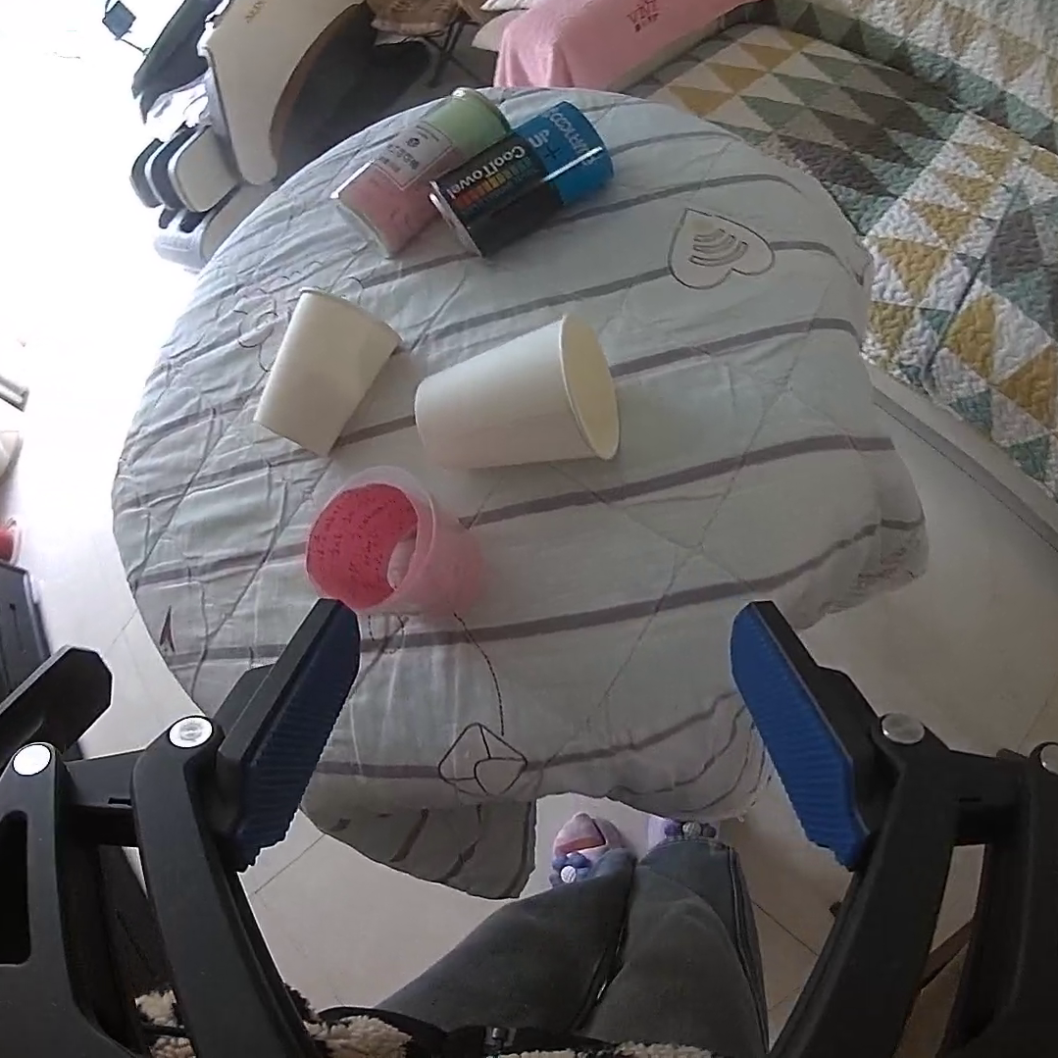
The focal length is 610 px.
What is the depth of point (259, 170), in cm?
149.1
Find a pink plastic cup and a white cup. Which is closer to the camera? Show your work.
Pink plastic cup: at (381, 546), depth ≈ 30.5 cm
White cup: at (539, 396), depth ≈ 26.1 cm
Compare the depths: 26.1 < 30.5
Answer: white cup
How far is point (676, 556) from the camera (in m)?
0.276
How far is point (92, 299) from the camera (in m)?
2.026
